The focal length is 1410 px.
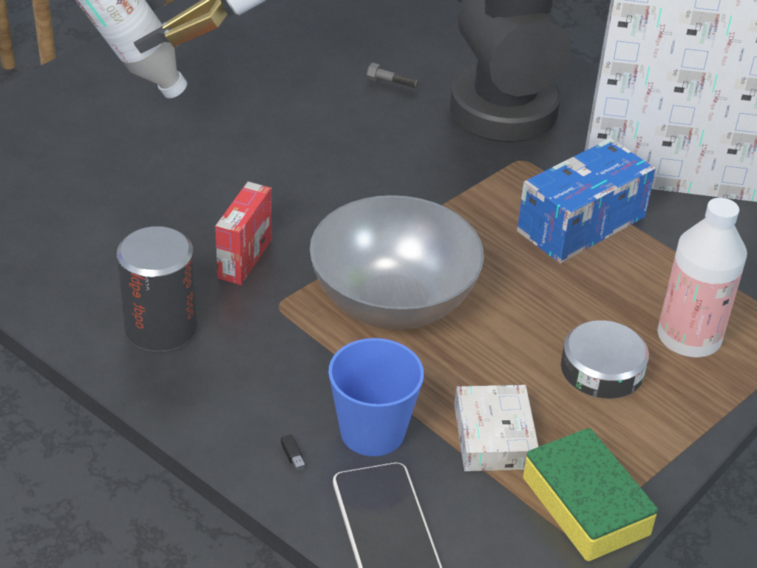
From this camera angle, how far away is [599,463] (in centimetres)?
129.7

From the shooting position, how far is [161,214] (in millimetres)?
1596

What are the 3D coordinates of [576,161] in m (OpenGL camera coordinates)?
(0.221, 0.137, -1.581)

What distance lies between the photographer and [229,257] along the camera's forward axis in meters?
1.49

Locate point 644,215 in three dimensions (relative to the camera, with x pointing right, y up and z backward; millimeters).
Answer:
(305, 79, -1624)

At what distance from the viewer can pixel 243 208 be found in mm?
1492

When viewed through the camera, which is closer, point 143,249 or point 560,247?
point 143,249

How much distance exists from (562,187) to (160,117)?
515 mm

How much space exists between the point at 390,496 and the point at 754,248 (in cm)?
56.2

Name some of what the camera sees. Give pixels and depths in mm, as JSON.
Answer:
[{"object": "bottle", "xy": [130, 28], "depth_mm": 1501}, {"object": "bolt", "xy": [389, 76], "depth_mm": 1800}]

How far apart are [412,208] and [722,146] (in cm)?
37.5

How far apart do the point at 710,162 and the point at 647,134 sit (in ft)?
0.27

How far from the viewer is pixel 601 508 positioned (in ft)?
4.13

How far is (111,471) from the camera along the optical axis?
6.992 ft

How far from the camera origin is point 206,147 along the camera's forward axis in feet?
5.55

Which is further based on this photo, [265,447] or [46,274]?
[46,274]

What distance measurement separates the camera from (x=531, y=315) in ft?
4.91

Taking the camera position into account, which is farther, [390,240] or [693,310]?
[390,240]
